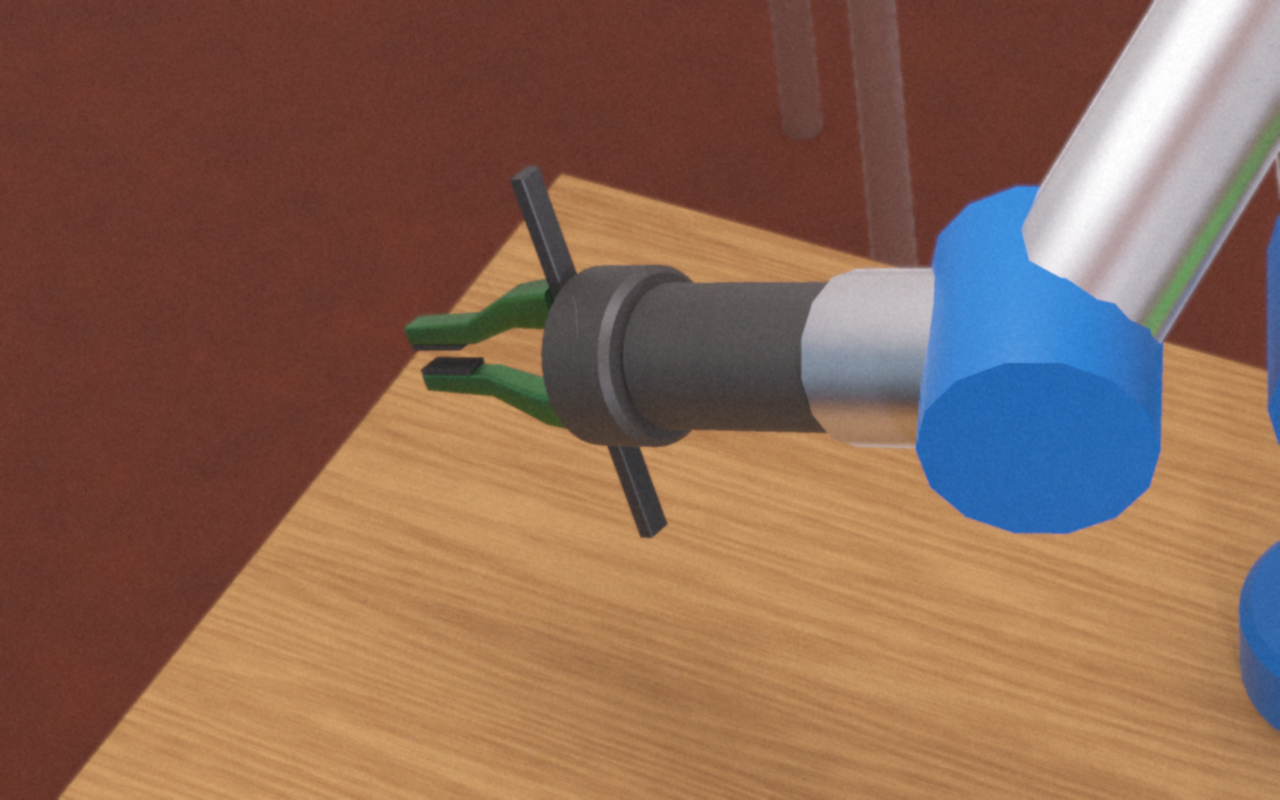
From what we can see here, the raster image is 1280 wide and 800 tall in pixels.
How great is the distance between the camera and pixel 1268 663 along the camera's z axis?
57.85 inches

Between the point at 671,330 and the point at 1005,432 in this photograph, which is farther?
the point at 671,330

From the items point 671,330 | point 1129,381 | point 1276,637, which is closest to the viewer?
point 1129,381

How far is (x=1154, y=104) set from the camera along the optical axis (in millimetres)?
1252

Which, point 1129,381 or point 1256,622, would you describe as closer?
point 1129,381

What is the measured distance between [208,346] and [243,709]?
1.517m

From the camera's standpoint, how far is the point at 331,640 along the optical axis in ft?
5.149

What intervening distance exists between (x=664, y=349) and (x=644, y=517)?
88 mm

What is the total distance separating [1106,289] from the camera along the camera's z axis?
4.101 ft

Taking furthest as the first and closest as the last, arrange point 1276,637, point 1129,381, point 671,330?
point 1276,637, point 671,330, point 1129,381

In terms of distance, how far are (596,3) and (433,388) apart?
1.865 meters

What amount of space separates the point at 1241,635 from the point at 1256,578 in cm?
2.2

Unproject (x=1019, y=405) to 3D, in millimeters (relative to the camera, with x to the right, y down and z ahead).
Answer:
(108, 2, 1239)

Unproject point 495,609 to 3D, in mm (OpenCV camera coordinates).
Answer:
(-52, 76, 1572)

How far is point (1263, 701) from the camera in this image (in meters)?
1.484

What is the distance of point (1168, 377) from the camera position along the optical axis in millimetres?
1622

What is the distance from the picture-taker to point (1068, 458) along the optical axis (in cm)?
125.1

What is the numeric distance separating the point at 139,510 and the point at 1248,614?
155.2cm

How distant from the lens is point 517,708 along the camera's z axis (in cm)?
153.5

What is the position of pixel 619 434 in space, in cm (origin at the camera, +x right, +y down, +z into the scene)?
(-0.6, 1.1, 136.8)

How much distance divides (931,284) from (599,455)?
1.174 ft

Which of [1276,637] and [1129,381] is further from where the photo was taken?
[1276,637]

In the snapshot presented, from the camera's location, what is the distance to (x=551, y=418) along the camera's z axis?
1.414m
